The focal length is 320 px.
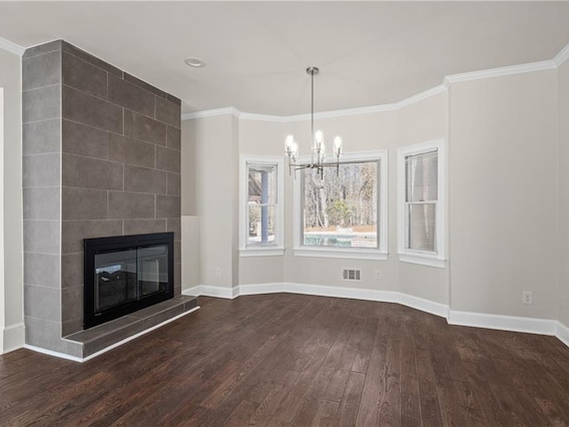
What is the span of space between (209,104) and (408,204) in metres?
3.24

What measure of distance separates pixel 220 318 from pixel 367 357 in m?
1.90

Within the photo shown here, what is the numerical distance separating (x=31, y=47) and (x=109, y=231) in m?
1.89

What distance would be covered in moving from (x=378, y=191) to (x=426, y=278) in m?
1.42

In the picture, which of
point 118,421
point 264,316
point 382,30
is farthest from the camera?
point 264,316

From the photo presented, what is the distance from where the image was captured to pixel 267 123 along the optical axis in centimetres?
526

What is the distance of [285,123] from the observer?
17.4ft

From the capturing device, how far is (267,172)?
5356 millimetres

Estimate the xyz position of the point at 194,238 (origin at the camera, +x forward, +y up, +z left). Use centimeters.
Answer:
(510, -39, 140)

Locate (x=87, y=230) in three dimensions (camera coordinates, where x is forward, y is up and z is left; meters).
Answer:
(3.30, -0.17, 1.96)

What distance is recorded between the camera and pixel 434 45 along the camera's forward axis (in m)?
2.99

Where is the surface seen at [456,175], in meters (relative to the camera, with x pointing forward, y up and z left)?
(3.69, 0.44, -2.02)

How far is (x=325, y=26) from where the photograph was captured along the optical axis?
8.92 ft

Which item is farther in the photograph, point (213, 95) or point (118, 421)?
point (213, 95)

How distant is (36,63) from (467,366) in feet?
15.8

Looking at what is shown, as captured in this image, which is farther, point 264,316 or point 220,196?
point 220,196

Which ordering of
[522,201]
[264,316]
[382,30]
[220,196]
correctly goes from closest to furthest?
1. [382,30]
2. [522,201]
3. [264,316]
4. [220,196]

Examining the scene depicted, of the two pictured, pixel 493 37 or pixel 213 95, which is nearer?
pixel 493 37

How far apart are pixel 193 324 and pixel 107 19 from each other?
3.13 metres

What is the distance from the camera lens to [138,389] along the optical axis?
97.3 inches

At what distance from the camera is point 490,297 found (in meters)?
3.55

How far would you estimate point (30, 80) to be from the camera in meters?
3.20

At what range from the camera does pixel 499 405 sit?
85.6 inches
